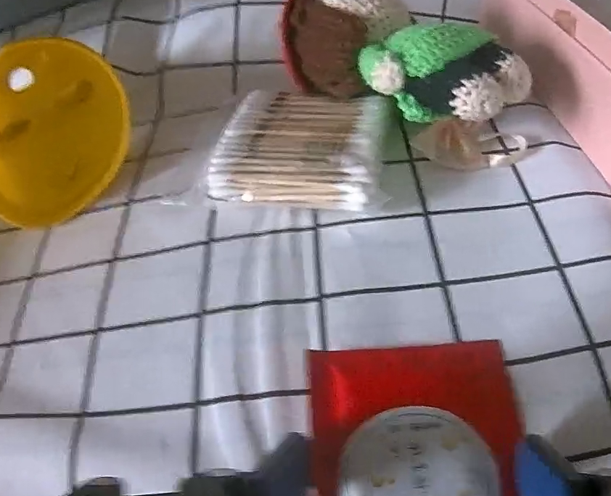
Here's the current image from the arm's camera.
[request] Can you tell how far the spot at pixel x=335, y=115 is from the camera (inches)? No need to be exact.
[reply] Approx. 10 in
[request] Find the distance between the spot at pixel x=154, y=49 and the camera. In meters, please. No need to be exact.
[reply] Approx. 0.34 m
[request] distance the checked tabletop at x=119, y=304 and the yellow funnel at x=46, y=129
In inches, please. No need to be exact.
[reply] Approx. 5 in
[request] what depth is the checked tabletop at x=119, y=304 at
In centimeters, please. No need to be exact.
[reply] Approx. 22 cm
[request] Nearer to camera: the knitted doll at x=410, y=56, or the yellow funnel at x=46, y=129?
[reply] The knitted doll
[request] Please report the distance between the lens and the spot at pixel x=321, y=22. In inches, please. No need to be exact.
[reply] Approx. 10 in
